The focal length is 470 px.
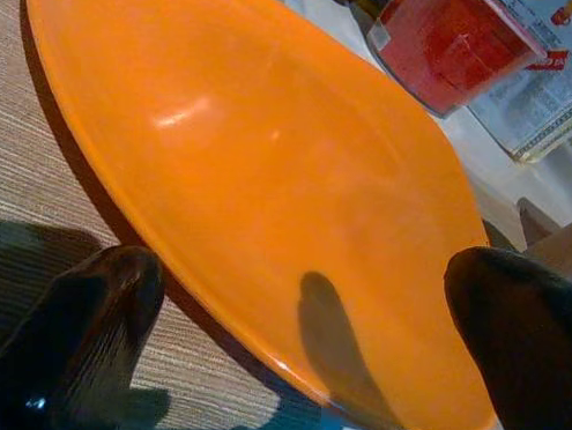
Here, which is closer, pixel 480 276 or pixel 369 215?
pixel 480 276

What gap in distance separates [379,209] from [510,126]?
331 mm

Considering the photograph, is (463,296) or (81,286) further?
(463,296)

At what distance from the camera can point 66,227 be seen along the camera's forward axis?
4.22 inches

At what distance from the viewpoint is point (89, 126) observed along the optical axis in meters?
0.117

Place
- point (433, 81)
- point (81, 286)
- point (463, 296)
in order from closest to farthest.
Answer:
point (81, 286) → point (463, 296) → point (433, 81)

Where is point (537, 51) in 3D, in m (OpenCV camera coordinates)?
(0.182, -0.118, 0.347)

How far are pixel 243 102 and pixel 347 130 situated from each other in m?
0.064

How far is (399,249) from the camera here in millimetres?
197

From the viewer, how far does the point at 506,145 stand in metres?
0.480

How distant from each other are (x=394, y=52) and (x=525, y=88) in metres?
0.168

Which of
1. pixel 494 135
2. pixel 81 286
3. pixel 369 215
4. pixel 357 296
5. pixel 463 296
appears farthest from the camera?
pixel 494 135

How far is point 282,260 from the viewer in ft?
0.481

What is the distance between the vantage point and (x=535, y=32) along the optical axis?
0.441 meters

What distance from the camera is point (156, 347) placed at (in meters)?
0.108

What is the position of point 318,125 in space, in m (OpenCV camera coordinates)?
(0.015, -0.042, 0.221)

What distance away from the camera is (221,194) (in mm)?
150

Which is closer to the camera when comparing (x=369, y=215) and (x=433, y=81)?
(x=369, y=215)

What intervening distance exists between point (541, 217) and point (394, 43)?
201mm

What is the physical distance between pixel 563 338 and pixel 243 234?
93 mm

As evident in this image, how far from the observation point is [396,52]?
36.9cm

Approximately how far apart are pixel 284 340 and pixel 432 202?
14.6cm

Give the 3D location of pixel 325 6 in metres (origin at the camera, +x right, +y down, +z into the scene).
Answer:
(0.032, -0.168, 0.383)
